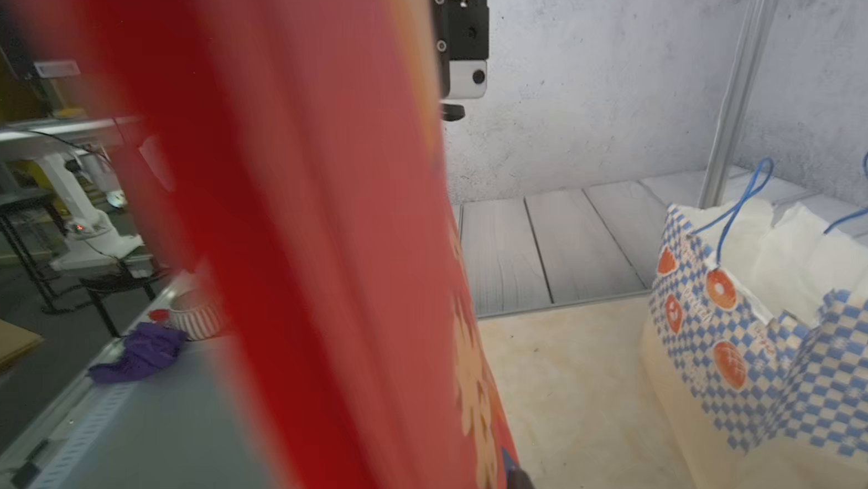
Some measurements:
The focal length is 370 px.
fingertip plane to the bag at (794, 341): 7.9 inches.
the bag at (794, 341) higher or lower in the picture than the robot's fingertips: Higher.
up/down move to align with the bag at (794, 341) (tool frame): 4.3 inches down.
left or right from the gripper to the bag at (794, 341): Right.
